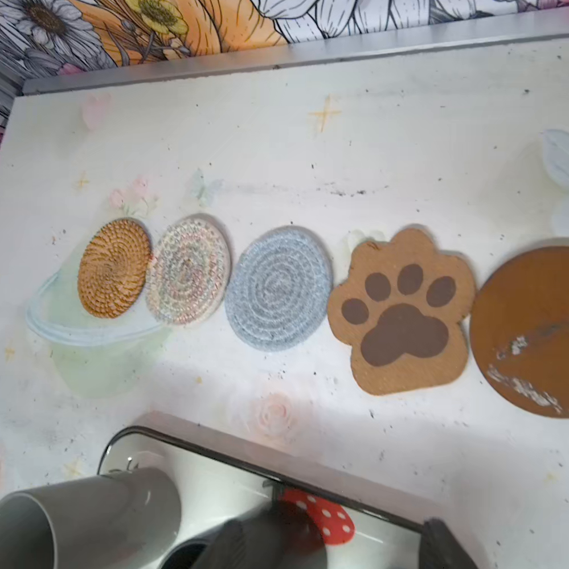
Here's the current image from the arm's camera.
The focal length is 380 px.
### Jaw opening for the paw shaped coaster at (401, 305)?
11.5 centimetres

